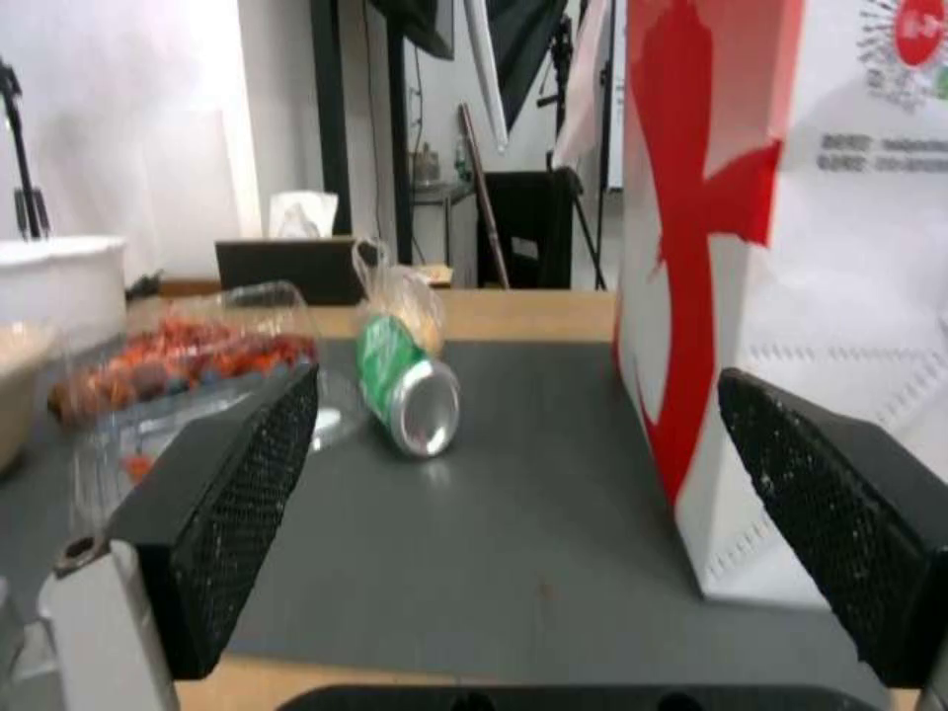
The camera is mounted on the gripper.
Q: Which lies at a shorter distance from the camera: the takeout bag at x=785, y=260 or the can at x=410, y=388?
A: takeout bag
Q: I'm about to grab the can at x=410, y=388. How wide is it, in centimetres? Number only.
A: 5.7
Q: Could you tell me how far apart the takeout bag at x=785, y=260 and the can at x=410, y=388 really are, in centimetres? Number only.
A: 22.9
